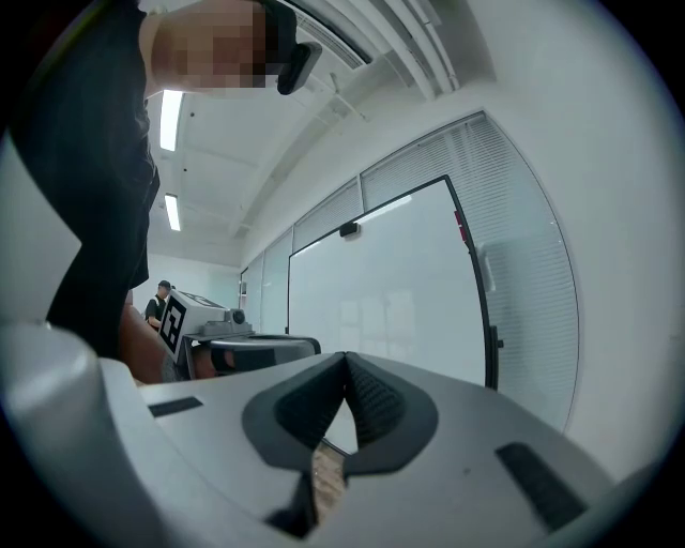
> For the log: distance between the point at x=412, y=154 and the point at x=329, y=222 (centimeters)? A rough figure will do. Don't use digits.
ninety-nine centimetres
> For the log: distance between the point at x=447, y=329 and the point at x=439, y=358 (centimeters)? A rough figure will do. Don't use digits.
eleven centimetres
> For the log: distance between the point at x=221, y=203 and the point at x=425, y=247 (centimeters)? A rough figure will do. Don't use digits.
four hundred nineteen centimetres
> Say the depth of the point at x=412, y=154. [centimeters] A rough figure will do. Don't use digits.
one hundred six centimetres
> What's the distance to the point at x=221, y=203 from the camera position (centimeters)? A rough figure will do. Don't use digits.
two hundred ninety-nine centimetres
> Which is the more distant of the point at x=431, y=188 and the point at x=329, y=222?
the point at x=329, y=222
> How far is the point at x=425, y=247 from me, looking through this camera (centimeters)? A rough figure will do. Don't use digits.
sixty centimetres
